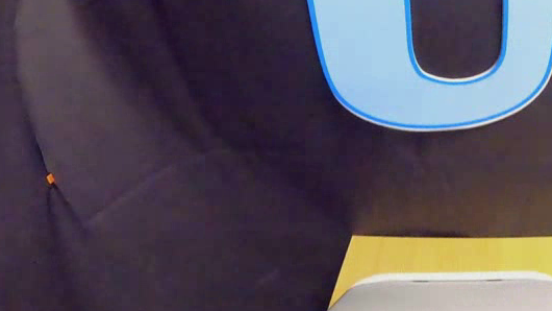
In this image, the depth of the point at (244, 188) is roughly 642 millimetres.
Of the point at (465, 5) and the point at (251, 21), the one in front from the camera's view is the point at (465, 5).
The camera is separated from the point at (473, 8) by 291 millimetres.
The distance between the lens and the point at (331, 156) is 520 millimetres.
